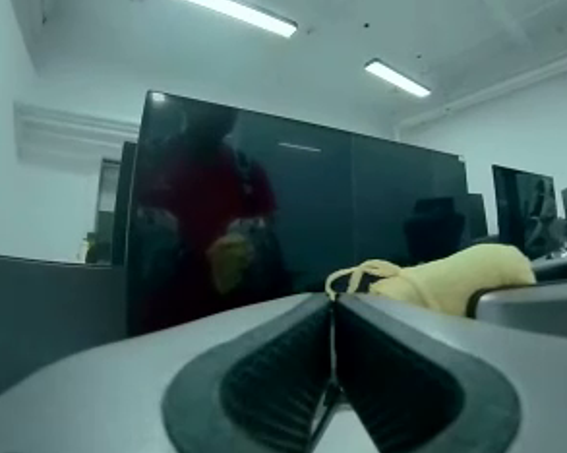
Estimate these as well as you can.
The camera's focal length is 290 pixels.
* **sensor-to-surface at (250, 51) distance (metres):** 3.31
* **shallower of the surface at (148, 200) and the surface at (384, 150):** surface at (148, 200)
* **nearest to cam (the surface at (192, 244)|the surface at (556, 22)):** surface at (192, 244)
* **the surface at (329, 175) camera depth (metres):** 0.42
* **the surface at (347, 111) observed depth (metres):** 4.46
